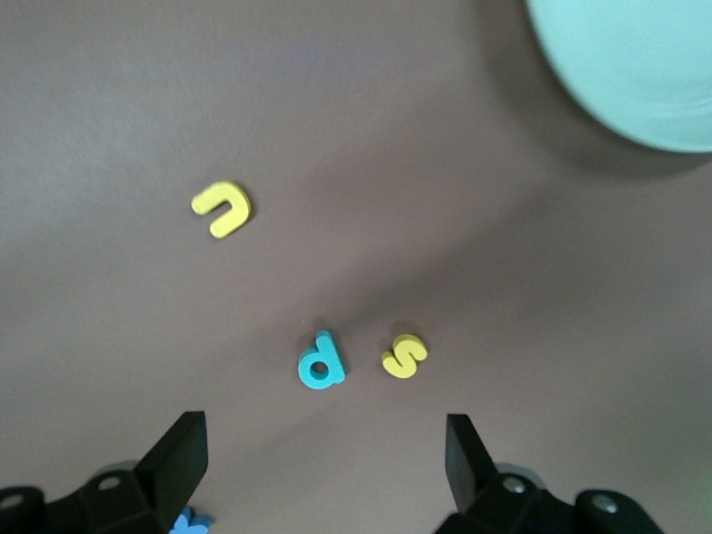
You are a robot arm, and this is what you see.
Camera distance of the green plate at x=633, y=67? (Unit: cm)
Approximately 21.0cm.
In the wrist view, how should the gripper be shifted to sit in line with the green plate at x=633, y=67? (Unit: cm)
Shift 14.7cm to the right and 15.3cm up.
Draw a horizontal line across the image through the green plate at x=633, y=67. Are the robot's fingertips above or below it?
In the image, the robot's fingertips are below the green plate at x=633, y=67.
